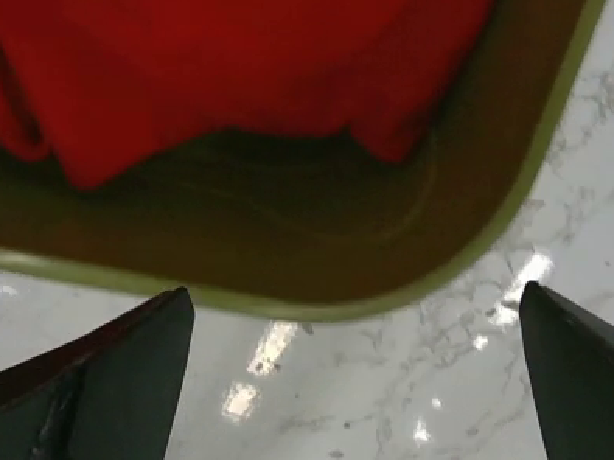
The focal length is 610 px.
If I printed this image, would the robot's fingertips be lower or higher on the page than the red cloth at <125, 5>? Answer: In the image, the robot's fingertips appear lower than the red cloth at <125, 5>.
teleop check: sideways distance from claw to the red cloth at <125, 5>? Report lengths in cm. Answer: Estimate: 7.6 cm to the left.
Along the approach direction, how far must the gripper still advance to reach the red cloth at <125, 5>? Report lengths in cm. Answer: 10.3 cm or so.
